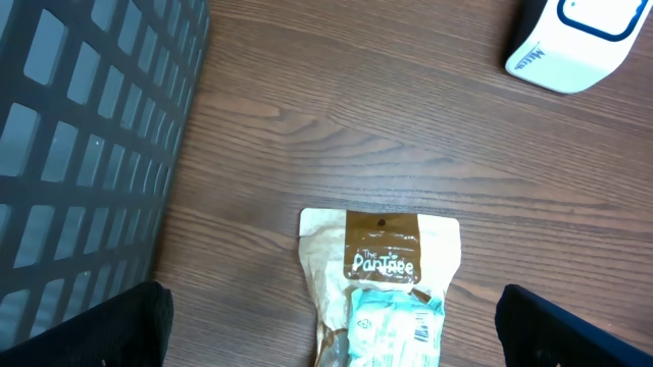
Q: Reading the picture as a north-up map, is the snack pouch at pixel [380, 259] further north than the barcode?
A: yes
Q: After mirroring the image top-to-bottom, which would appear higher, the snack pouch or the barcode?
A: the barcode
